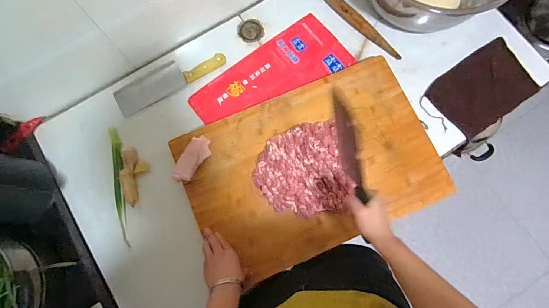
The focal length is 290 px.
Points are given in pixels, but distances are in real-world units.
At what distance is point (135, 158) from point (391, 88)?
2.088 ft

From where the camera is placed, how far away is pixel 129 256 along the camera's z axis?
0.662m

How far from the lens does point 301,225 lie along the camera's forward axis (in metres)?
0.655

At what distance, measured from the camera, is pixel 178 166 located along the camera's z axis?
653 millimetres

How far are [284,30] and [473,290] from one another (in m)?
1.283

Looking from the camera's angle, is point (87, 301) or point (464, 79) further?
point (464, 79)

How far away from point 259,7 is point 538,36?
1.094 m

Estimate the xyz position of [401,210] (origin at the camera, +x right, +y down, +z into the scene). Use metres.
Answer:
(0.285, 0.127, 0.658)

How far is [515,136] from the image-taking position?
1447mm

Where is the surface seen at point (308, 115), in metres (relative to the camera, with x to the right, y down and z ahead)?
(0.082, -0.092, 0.704)

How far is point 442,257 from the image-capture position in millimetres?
1260

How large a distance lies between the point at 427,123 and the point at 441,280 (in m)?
0.434

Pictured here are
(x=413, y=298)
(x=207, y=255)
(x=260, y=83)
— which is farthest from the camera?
(x=260, y=83)

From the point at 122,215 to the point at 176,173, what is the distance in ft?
0.543

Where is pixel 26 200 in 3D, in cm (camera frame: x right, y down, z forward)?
(-48.0, 9.0, 56.9)

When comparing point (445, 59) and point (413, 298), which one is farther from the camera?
point (445, 59)

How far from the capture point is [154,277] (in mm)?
665

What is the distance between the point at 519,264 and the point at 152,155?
5.128ft

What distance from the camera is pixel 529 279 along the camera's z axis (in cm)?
127.0

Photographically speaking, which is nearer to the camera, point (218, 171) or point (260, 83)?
point (218, 171)

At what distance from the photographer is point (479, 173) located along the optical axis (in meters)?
1.387

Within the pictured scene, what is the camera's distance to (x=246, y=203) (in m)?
0.662

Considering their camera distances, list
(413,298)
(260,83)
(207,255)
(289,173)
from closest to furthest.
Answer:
(413,298), (207,255), (289,173), (260,83)
